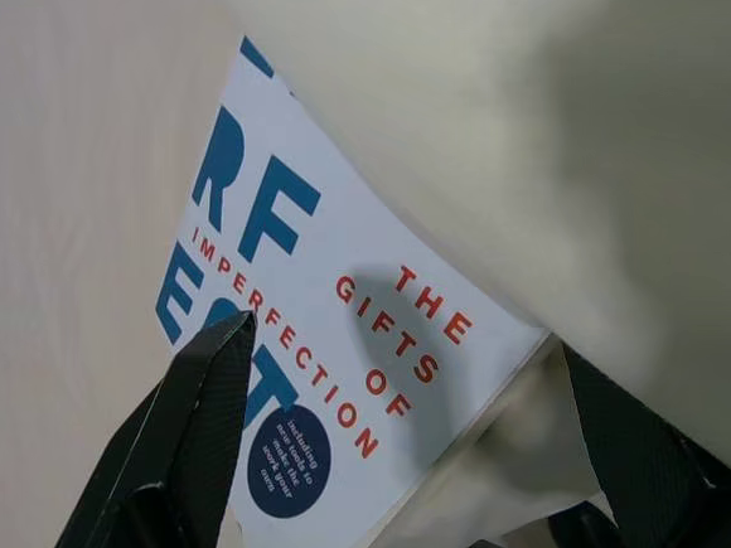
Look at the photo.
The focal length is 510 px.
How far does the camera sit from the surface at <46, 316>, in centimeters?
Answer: 38.0 cm.
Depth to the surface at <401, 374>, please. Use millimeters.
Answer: 132 mm.
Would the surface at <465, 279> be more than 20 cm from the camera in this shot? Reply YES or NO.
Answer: NO.
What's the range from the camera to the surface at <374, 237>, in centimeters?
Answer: 13.2 cm.
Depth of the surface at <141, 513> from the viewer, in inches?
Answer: 2.6 in.
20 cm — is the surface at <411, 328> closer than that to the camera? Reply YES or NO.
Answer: YES.
